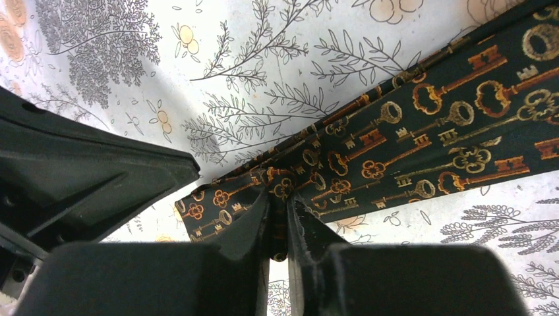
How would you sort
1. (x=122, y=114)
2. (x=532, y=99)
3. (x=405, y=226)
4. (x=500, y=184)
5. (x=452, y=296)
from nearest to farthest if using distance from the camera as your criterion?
(x=452, y=296) < (x=532, y=99) < (x=500, y=184) < (x=405, y=226) < (x=122, y=114)

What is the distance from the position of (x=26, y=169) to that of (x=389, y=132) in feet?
0.518

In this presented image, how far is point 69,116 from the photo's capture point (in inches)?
10.04

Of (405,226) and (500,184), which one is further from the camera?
(405,226)

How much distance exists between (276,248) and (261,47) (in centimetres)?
9.6

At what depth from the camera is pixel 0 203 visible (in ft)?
0.401

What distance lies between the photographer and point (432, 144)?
10.9cm

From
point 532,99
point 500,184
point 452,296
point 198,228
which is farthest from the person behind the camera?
point 198,228

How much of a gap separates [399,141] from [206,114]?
0.113 meters

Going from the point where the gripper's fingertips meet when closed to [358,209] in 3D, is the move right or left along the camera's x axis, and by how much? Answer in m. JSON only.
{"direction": "right", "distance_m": 0.039}

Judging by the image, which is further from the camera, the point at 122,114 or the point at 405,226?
the point at 122,114

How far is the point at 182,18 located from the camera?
6.13 inches

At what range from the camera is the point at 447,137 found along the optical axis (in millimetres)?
106

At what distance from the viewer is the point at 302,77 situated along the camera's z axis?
136mm

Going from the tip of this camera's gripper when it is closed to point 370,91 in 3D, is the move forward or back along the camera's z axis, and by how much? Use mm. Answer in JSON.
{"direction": "back", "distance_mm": 28}

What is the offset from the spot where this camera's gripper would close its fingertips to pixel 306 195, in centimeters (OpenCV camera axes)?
(1.4, 0.0, 0.3)

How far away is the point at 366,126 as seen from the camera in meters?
0.119

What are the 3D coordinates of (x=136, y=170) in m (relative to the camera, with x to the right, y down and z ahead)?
(-0.074, 0.005, 0.144)

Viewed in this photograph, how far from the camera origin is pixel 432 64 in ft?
0.344

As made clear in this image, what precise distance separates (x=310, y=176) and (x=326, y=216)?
27mm

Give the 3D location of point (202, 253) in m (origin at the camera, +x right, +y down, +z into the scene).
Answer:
(-0.011, 0.013, 0.039)

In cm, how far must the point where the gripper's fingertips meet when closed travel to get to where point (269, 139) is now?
3.3

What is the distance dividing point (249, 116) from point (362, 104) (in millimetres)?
65

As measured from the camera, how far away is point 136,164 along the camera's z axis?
14.2cm

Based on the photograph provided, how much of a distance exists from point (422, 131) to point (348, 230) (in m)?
0.072

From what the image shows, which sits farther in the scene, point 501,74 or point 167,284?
point 501,74

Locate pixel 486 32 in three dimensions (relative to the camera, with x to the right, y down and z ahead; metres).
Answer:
(0.068, -0.043, 0.094)
